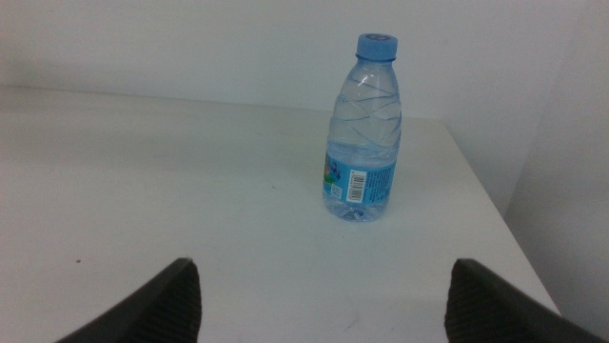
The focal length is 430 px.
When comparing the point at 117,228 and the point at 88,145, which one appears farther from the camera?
the point at 88,145

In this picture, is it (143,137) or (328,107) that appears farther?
(328,107)

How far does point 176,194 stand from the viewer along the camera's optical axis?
42.4 cm

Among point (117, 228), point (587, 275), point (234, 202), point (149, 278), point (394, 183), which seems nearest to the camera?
point (149, 278)

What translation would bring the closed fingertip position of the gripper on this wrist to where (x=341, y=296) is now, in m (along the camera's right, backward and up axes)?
(0.021, -0.213, -0.065)

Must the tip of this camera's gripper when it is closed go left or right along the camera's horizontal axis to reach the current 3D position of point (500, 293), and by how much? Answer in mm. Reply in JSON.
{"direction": "right", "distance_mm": 35}

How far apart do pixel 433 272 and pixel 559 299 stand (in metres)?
0.31

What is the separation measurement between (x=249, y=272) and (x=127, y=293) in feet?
0.30

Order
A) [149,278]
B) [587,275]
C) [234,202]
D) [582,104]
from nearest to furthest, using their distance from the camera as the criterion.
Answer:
[149,278] → [234,202] → [587,275] → [582,104]

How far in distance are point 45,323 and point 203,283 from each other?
10.6 centimetres

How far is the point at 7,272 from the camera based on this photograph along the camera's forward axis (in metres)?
0.32

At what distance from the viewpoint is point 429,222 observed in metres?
0.43

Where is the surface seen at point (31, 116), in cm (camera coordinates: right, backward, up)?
(-33.9, -53.7, 6.7)

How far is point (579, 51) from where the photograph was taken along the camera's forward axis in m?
0.56

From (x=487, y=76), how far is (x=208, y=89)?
0.40 m

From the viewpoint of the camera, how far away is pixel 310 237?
0.39 meters

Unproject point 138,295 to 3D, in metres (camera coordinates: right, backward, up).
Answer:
(-0.036, -0.093, -0.027)

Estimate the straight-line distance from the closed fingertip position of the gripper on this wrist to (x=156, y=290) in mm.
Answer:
46

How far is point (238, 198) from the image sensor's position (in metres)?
0.43

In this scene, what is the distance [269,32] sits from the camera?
0.59 meters

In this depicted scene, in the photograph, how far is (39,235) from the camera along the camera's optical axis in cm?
35.9

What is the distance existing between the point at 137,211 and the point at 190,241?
66mm

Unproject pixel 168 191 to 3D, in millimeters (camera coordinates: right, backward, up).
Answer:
(-135, -429, -20)

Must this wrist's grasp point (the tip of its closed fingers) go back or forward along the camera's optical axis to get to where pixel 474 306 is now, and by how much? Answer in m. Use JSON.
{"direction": "back", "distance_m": 0.017}

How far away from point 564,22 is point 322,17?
323 millimetres

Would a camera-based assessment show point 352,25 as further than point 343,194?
Yes

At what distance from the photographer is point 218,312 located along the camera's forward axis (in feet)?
1.02
